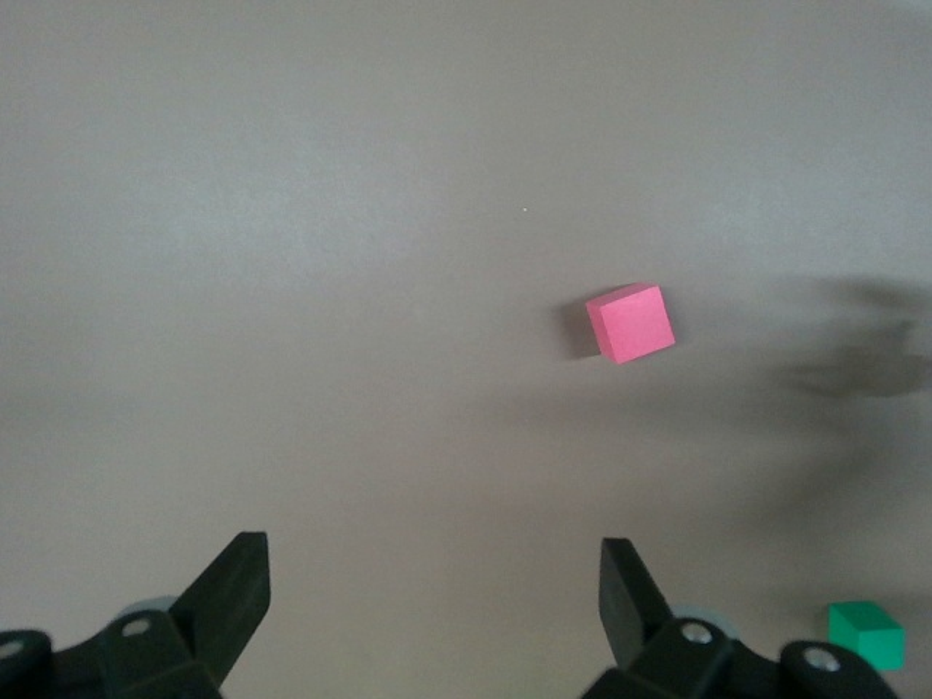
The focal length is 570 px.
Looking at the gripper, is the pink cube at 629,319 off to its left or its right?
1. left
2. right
2
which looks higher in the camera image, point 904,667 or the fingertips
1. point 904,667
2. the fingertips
2
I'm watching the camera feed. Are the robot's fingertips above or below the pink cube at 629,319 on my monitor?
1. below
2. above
1
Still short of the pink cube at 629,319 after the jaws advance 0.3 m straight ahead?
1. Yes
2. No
1
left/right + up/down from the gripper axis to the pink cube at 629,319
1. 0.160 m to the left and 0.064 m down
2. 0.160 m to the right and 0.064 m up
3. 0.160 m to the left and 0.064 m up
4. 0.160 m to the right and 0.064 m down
2
